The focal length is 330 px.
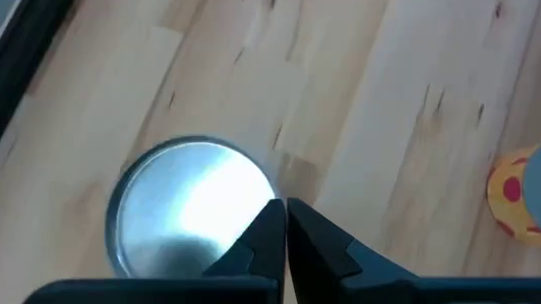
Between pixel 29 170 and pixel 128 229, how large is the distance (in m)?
0.16

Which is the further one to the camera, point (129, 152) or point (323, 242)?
point (129, 152)

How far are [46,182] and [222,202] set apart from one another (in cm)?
17.3

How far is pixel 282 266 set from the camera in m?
0.07

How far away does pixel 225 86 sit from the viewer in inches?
9.21

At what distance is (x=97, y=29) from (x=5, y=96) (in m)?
0.08

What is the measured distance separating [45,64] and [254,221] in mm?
241

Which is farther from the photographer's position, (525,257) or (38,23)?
(38,23)

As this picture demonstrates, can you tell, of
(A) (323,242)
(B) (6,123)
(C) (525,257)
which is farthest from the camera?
(B) (6,123)

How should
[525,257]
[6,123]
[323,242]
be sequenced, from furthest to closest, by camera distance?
1. [6,123]
2. [525,257]
3. [323,242]

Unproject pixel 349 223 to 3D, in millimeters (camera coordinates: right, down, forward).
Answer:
(50, 46, 215)

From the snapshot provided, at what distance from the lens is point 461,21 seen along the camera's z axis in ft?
0.79

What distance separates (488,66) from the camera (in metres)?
0.23

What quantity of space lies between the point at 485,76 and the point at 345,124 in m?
0.10

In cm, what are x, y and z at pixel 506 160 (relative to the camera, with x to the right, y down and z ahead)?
(14.7, 0.5, 21.1)

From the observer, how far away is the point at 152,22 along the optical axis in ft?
0.80

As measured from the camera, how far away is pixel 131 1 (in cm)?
24.8

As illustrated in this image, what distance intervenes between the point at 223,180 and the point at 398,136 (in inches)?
5.73

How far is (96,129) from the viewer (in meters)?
0.23

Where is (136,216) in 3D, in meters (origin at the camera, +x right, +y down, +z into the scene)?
(-0.050, 0.024, 0.121)

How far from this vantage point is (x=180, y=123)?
0.752ft

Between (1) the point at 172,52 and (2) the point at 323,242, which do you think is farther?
(1) the point at 172,52

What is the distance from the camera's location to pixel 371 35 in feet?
0.78
